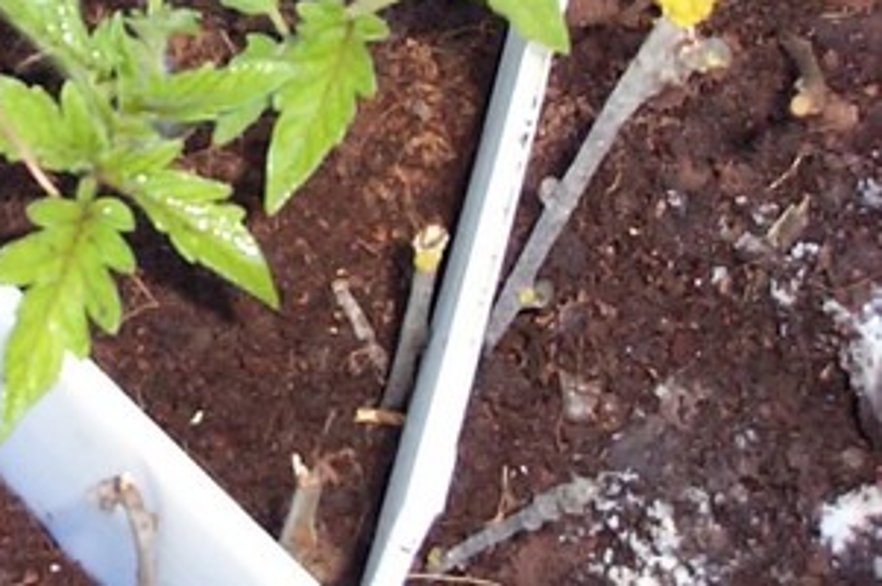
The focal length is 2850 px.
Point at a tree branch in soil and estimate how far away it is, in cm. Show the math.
Location: (599, 142)
Endpoints: (487, 350), (687, 27)
Span in the image = sqrt((687 - 487)^2 + (350 - 27)^2) = 380 px
True span: about 8.6 cm
Distance from the camera = focal length * true span / span in the image = 2850 * 8.6 / 380 = 64.5 cm
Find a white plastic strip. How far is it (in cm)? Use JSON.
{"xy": [496, 200], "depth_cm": 69.0}
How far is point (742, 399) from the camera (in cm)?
76.5
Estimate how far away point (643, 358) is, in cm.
76.8
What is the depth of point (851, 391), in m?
0.77
